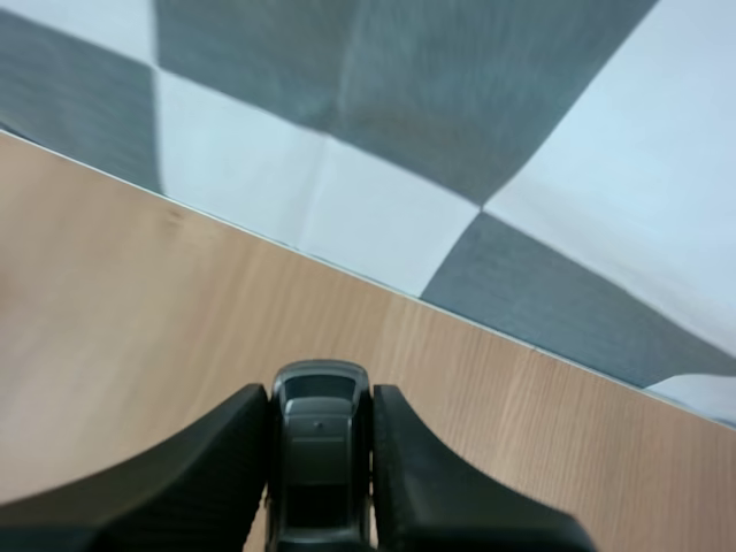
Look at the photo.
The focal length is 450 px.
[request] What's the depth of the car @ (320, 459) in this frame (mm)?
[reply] 100 mm
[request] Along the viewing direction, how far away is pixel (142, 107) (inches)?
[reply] 8.2 in
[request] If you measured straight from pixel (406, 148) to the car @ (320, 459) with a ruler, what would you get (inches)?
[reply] 5.1 in
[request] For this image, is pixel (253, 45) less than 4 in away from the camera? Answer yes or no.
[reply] no
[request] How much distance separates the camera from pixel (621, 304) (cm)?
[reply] 21.2 cm
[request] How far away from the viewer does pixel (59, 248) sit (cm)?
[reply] 23.2 cm
